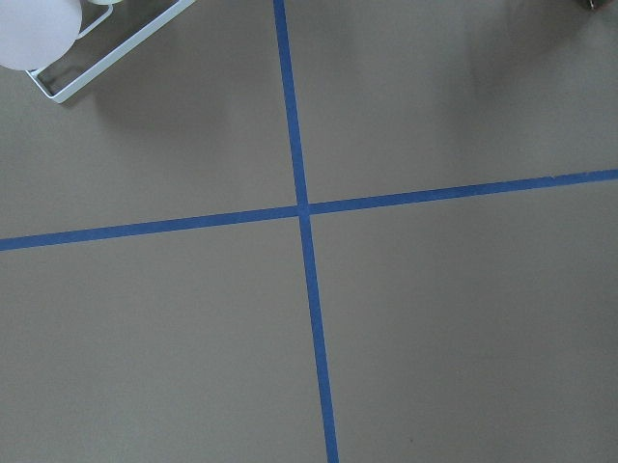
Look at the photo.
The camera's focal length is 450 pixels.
Input: Depth reading at the surface at (134, 220)? Report lengths in millimeters.
Output: 399
Input: How far does the surface at (322, 432) lie from the point of view of this shot? Report lengths in millimeters.
Output: 404
Input: Please tell me the depth of the surface at (394, 30) as seen from the camera. Report lengths in millimeters.
Output: 410
Input: How far back from the lens is the surface at (508, 64)? Report lengths in millimeters.
Output: 415
Input: What's the distance to the surface at (570, 315) from the camera position? Report lengths in millimeters.
Output: 415
Input: Is the surface at (483, 195) nearer than 200 mm to the camera or not?
Output: No
